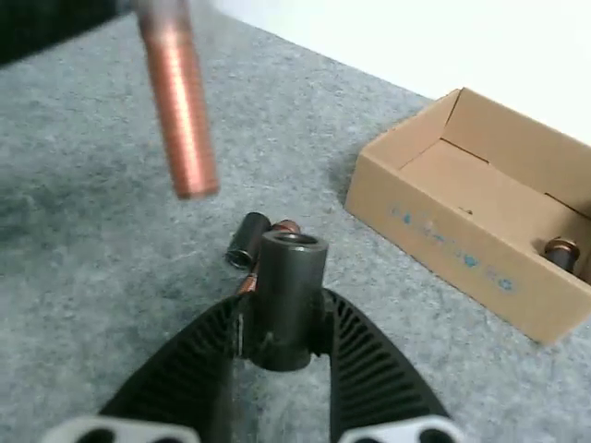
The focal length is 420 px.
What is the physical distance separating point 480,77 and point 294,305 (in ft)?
1.25

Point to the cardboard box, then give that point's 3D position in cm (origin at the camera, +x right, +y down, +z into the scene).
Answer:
(444, 231), at (7.9, 0.5, 23.9)

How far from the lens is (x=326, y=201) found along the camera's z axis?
291 millimetres

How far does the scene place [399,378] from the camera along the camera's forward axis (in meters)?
0.09

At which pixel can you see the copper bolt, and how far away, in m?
[184, 130], 0.088 m

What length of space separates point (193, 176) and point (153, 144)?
236 mm

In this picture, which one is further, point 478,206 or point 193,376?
point 478,206

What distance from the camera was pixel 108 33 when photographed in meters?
0.42

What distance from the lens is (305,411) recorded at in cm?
18.8

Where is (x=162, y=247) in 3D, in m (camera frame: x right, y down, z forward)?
(-0.083, 0.015, 0.241)

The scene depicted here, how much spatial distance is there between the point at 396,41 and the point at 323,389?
360 millimetres

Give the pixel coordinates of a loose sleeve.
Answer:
(248, 238)

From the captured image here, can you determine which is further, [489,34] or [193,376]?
[489,34]

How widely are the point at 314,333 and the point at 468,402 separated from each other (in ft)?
0.42

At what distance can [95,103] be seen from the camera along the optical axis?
1.086 feet

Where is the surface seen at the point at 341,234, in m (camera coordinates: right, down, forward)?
(0.022, 0.008, 0.271)

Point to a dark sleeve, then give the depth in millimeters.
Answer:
(288, 286), 107 millimeters

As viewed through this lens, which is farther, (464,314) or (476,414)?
(464,314)

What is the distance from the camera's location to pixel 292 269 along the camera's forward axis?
0.11m

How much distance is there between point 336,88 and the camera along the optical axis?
1.360 ft

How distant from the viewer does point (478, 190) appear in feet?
1.08
